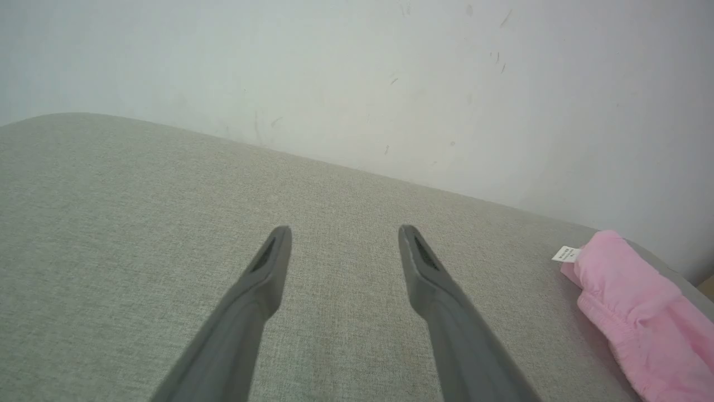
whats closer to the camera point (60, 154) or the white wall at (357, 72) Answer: Point (60, 154) is nearer the lens.
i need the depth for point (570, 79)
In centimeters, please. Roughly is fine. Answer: Somewhere near 48 centimeters.
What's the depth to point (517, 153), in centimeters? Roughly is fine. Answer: Looks like 56 centimeters.
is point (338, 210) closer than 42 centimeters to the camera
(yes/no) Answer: yes
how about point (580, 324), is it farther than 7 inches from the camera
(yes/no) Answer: yes
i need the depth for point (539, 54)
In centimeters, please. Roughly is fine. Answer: Close to 46 centimeters.
